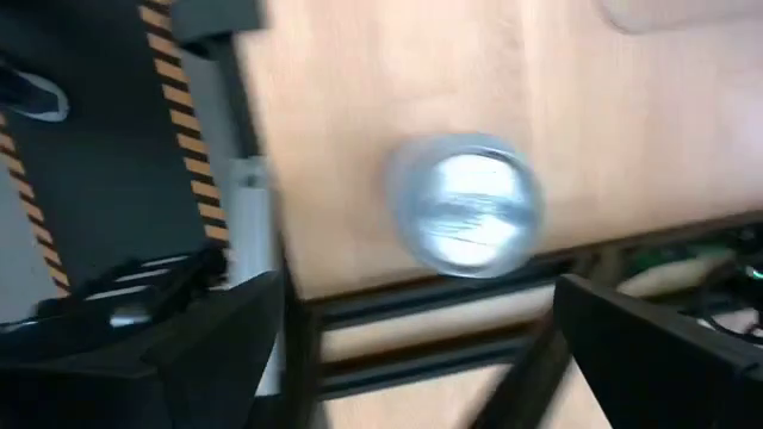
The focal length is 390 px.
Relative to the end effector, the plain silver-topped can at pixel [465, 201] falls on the right.
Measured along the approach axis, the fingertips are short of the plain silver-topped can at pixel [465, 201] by 5.4 cm.
